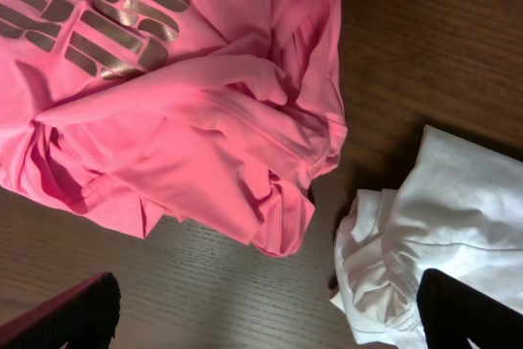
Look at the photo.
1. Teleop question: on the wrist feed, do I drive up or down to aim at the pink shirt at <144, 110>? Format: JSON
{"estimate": "up"}
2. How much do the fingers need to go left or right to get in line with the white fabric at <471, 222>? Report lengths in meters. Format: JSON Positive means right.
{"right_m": 0.155}
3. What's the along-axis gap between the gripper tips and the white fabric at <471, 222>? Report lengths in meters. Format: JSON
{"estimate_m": 0.121}
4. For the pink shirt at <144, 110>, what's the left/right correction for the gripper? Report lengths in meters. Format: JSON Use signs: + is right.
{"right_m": -0.079}
